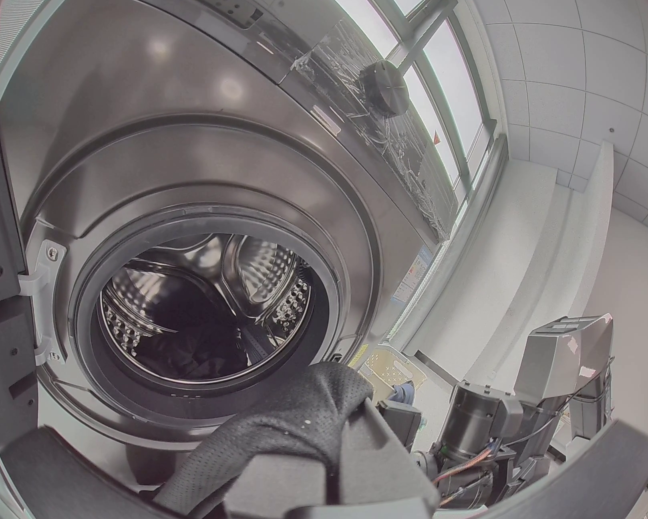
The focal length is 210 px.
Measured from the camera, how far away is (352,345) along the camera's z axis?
34.2 cm

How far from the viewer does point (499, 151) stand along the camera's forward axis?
1798 mm

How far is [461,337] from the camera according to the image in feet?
6.025

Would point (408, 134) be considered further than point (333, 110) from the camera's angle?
Yes

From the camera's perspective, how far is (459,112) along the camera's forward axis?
1.425 metres

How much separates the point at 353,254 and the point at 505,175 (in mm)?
2896

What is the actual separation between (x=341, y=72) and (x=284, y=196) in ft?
0.401

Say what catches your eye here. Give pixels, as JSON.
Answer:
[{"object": "cloth", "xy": [286, 427]}]

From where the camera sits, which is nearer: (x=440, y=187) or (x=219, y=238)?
(x=440, y=187)

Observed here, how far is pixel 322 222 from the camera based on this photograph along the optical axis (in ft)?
0.711

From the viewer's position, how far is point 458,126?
1.503 m

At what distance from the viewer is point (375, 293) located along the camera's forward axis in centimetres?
31.1

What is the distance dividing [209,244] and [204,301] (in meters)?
0.149

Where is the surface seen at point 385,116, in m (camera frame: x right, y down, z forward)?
(0.061, -0.144, 0.179)

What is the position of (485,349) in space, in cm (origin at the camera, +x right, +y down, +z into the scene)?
(172.4, 95.7, 175.8)

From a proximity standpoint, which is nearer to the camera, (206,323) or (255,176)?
(255,176)

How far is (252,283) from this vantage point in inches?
20.71

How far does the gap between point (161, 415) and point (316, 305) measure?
10.67 inches
